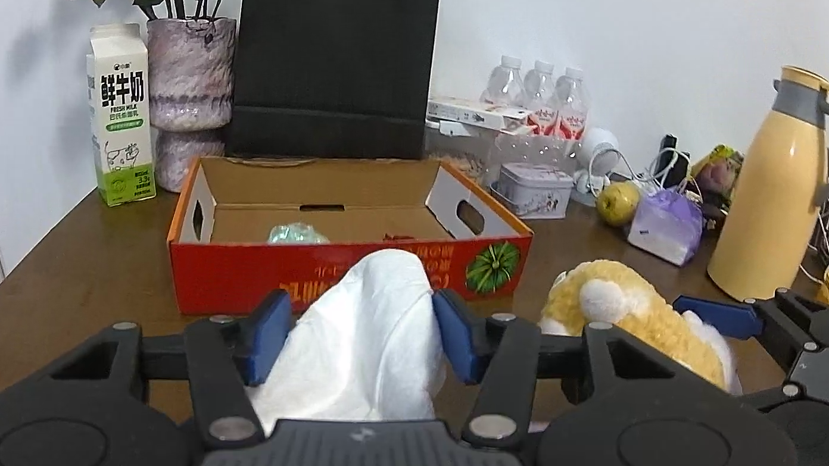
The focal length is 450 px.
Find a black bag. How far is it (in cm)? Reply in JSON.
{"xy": [334, 46], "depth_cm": 54.3}
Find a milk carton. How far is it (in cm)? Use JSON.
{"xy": [120, 55], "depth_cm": 47.1}
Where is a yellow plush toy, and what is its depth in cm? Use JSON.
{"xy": [602, 291], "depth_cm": 16.1}
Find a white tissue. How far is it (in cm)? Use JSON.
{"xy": [364, 353], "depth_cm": 12.9}
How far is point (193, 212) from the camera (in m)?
0.415
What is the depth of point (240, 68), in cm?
53.9
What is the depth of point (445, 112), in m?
0.593
